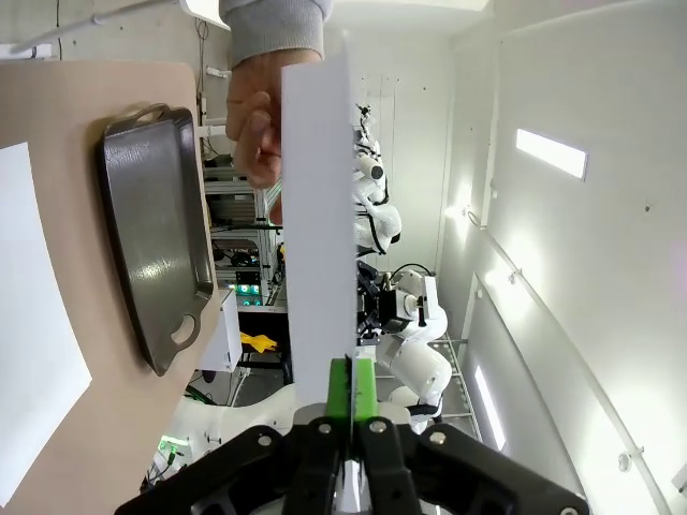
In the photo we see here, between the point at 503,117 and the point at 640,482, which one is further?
the point at 503,117

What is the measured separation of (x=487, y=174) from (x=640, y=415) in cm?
291.7

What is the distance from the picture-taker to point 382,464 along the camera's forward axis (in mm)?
83

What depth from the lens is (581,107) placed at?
2051 mm

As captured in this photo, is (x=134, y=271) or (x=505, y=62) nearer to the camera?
(x=134, y=271)

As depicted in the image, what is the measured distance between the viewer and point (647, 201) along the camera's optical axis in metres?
1.514

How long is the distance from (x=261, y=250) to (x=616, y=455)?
7.838ft

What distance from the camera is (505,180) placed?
11.407ft

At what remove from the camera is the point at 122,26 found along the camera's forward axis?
5.140 feet

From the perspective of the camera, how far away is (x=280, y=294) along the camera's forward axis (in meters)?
2.571

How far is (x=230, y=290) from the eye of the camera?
2.253 m

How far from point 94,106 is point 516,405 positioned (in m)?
3.557

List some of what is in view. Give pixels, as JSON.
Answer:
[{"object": "held sheet", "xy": [317, 215]}]

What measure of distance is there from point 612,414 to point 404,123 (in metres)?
4.537

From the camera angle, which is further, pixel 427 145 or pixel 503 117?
pixel 427 145

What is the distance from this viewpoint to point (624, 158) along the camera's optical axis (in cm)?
168.1

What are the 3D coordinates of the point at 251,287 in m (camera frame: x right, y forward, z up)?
(-0.566, 2.413, -0.188)

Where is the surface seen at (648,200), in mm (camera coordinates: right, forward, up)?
(1563, 1507, 291)
